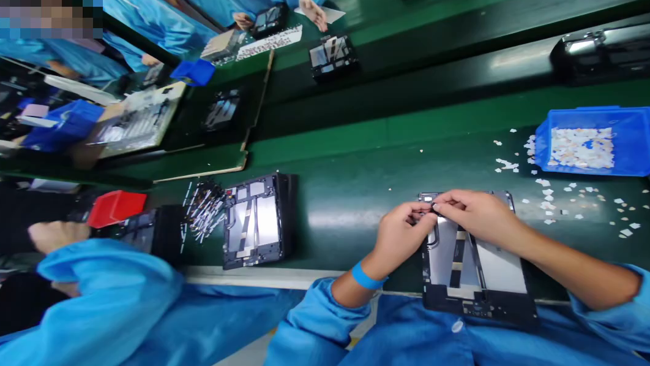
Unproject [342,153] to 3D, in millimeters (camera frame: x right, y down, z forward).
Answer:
(48, -100, 507)

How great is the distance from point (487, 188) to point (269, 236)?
45.7cm

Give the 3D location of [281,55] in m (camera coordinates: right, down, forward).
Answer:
(-0.152, -0.623, 0.769)

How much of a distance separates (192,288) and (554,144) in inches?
42.28

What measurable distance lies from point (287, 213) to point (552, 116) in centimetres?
56.5

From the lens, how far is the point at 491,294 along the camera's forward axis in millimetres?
240

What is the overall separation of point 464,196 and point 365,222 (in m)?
0.22

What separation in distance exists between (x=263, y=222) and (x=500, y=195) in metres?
0.48

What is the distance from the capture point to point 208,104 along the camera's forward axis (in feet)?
2.88

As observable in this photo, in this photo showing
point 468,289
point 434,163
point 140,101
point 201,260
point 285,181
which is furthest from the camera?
point 140,101

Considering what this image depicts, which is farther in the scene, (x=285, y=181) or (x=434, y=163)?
(x=285, y=181)

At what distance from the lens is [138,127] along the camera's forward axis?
1124 millimetres

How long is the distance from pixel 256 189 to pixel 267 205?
2.46 inches

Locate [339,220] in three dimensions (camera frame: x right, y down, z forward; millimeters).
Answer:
(35, 110, 441)

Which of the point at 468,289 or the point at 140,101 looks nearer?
the point at 468,289

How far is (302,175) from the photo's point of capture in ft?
1.77

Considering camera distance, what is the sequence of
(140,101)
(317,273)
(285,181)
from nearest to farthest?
(317,273)
(285,181)
(140,101)

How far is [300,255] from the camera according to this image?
469 millimetres

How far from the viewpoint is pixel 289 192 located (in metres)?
0.51

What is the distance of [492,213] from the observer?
8.42 inches

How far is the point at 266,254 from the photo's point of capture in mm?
444

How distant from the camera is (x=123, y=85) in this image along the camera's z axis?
4.698ft

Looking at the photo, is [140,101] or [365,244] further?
[140,101]
